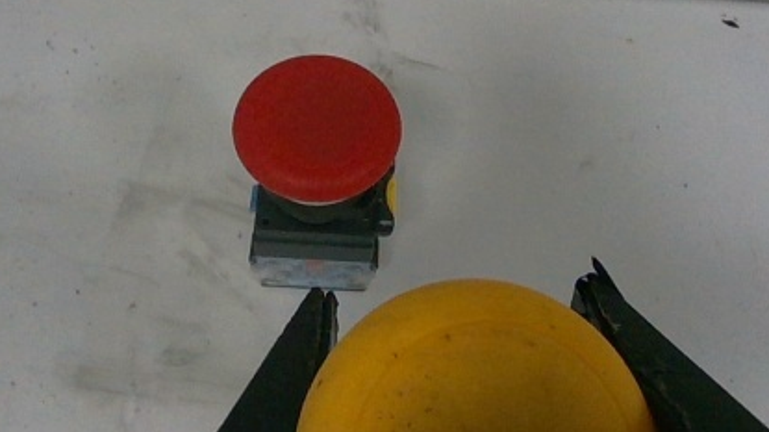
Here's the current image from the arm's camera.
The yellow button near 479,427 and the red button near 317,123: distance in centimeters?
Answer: About 10.3cm.
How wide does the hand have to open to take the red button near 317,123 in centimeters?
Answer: About 3.7cm.
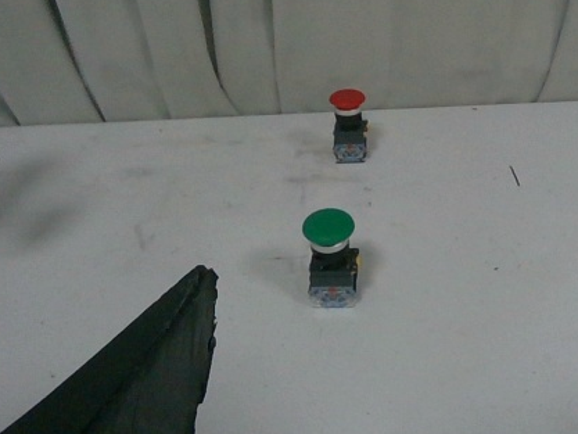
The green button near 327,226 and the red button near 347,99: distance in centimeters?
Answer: About 20.7cm.
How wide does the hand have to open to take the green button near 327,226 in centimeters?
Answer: About 3.7cm.
